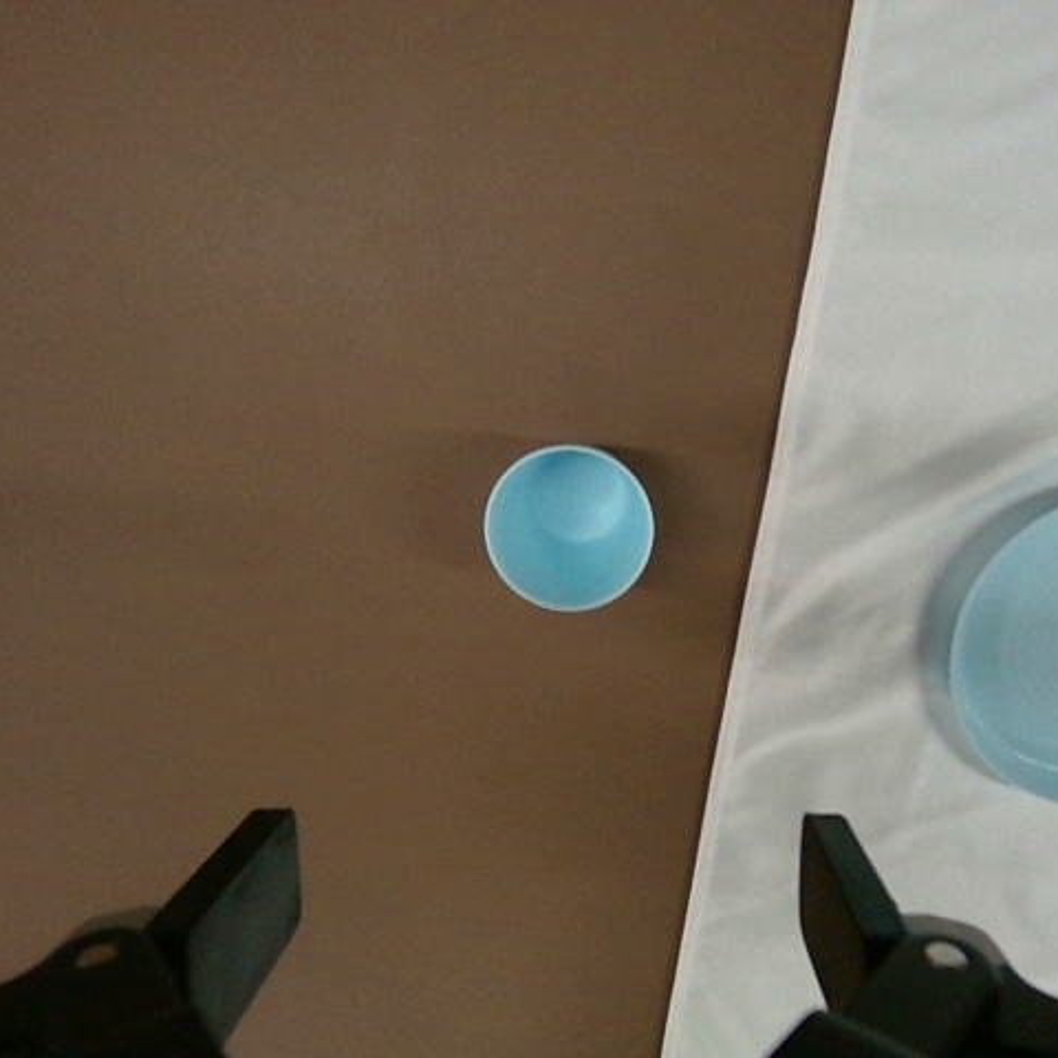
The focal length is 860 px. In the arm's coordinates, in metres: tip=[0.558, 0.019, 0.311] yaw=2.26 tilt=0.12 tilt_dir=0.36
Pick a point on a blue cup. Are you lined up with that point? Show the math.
Blue cup: pixel (569, 530)
Where the gripper would land: (604, 543)
Error right in the image: about -0.019 m
Error up in the image: about 0.005 m
Image right, in the arm's axes = (cos(yaw), sin(yaw)) = (cos(2.26), sin(2.26)) = (-0.636, 0.772)
Image up, in the arm's axes = (-sin(yaw), cos(yaw)) = (-0.772, -0.636)
Move = error right * image right + error up * image up = -0.019 * (-0.636, 0.772) + 0.005 * (-0.772, -0.636) = (0.008, -0.018) m
Target = tip + move = (0.558, 0.019) + (0.008, -0.018) = (0.566, 0.001) m
Length of the move = sqrt(0.008^2 + (-0.018)^2) = 0.01970 m
Lined up (within 0.02 m)? 0.01970 < 0.02, so yes
